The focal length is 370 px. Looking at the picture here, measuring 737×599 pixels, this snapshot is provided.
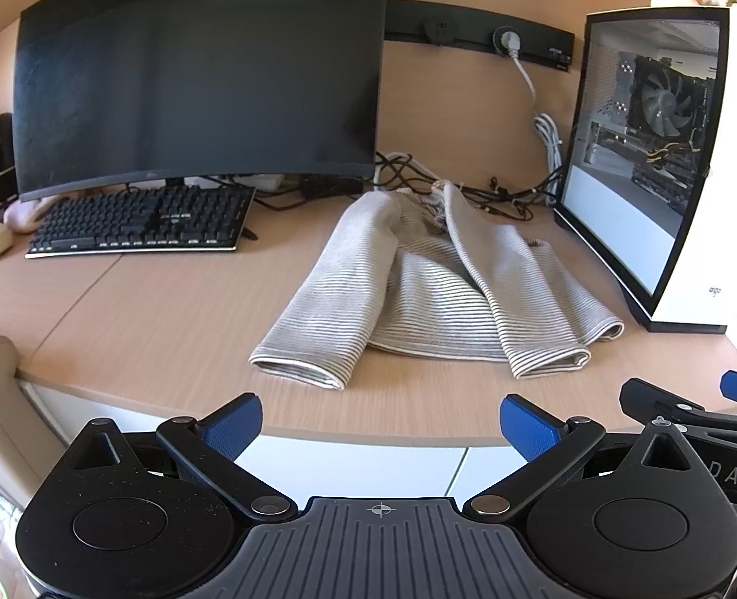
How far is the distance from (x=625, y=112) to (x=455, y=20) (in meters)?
0.331

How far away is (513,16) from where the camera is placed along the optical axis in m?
0.492

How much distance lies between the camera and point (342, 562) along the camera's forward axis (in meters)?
0.044

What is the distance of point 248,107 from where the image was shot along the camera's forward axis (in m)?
0.457

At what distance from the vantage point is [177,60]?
0.418 metres

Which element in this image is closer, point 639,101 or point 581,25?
point 639,101

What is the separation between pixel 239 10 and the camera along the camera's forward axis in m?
0.383

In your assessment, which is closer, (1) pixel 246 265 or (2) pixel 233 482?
(2) pixel 233 482

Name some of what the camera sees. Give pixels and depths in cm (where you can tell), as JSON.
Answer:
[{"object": "sweater", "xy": [429, 287], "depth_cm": 38.3}, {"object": "black socket rail", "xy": [478, 30], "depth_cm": 51.4}, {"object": "black mechanical keyboard", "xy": [143, 222], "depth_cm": 47.9}, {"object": "large dark curved monitor", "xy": [198, 82], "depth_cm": 43.7}, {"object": "wooden worktop", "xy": [178, 306], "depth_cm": 38.1}, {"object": "white glass-sided PC tower", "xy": [653, 167]}]

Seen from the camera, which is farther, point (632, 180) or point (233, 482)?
point (632, 180)

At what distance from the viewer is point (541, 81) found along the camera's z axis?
0.566 meters

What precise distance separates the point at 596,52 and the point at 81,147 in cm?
91.1

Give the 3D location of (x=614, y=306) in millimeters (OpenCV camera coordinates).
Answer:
(330, 9, 421)

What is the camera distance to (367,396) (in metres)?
0.300

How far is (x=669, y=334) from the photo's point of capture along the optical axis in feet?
1.239

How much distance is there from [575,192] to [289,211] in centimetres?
50.4

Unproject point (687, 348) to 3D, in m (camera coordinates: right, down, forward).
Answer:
(0.423, 0.065, 0.355)

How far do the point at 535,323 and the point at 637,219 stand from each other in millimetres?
242
